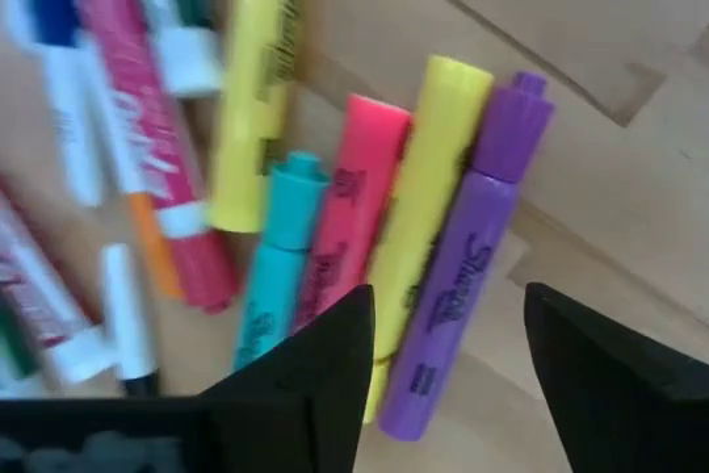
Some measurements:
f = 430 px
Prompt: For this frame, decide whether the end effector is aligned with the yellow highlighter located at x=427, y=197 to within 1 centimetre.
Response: No.

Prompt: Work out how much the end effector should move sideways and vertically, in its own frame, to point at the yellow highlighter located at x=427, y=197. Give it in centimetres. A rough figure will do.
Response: The gripper should go 1 centimetre to the left and 2 centimetres up.

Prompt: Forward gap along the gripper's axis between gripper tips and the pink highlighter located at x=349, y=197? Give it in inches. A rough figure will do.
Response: 1 inch.

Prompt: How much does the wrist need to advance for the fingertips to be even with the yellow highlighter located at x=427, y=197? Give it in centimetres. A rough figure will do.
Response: 2 centimetres.

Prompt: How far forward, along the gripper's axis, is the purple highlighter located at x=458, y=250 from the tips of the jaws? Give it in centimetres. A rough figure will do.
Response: 2 centimetres.

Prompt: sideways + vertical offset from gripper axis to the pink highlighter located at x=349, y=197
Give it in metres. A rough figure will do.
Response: To center the pink highlighter located at x=349, y=197 on the tool axis, the gripper moves 0.03 metres left and 0.02 metres up.

